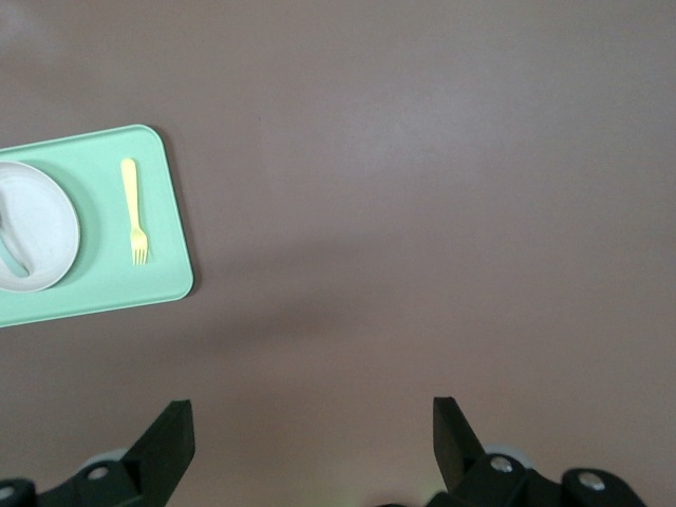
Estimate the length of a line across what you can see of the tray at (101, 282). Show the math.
Real size: about 26.6 cm
Edges: (71, 137), (98, 311)
Apparent size = sqrt((98 - 71)^2 + (311 - 137)^2) = 176 px
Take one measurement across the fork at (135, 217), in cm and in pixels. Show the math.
Real size: about 15.7 cm
Edges: (128, 158), (141, 263)
Apparent size = sqrt((141 - 128)^2 + (263 - 158)^2) = 106 px
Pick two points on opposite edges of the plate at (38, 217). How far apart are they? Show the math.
Real size: about 18.3 cm
Edges: (40, 170), (40, 289)
Apparent size = 289 - 170 = 119 px
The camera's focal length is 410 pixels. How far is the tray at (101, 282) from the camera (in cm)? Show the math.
Distance = focal length * real size / apparent size = 410 * 26.6 / 176 = 62.0 cm
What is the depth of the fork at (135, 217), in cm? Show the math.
Distance = focal length * real size / apparent size = 410 * 15.7 / 106 = 60.7 cm
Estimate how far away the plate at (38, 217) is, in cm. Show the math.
Distance = focal length * real size / apparent size = 410 * 18.3 / 119 = 63.1 cm
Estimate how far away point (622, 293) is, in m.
0.614
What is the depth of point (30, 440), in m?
0.693
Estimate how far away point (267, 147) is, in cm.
59.5
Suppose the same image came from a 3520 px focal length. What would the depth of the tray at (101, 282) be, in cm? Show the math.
Distance = focal length * real size / apparent size = 3520 * 26.6 / 176 = 532.0 cm
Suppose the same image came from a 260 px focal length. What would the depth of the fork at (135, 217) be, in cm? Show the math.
Distance = focal length * real size / apparent size = 260 * 15.7 / 106 = 38.5 cm
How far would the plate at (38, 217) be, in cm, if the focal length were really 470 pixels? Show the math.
Distance = focal length * real size / apparent size = 470 * 18.3 / 119 = 72.3 cm
